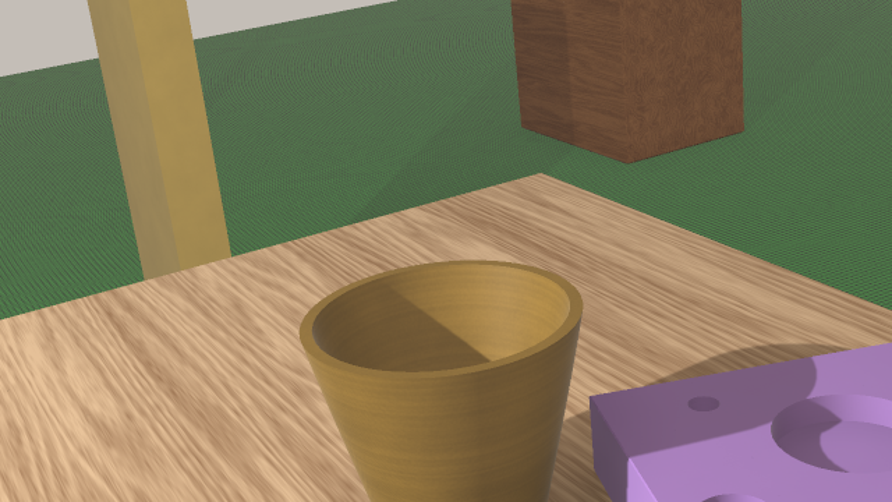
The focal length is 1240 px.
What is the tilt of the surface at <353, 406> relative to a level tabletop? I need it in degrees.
77°
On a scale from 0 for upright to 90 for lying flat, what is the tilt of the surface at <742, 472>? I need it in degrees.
90°
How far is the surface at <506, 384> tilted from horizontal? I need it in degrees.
78°
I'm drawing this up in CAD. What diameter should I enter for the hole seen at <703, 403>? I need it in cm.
1.1 centimeters
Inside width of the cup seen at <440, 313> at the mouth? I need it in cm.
8.5 centimeters
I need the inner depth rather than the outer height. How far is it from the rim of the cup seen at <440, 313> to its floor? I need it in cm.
7.3 centimeters
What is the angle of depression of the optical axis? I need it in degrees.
21°
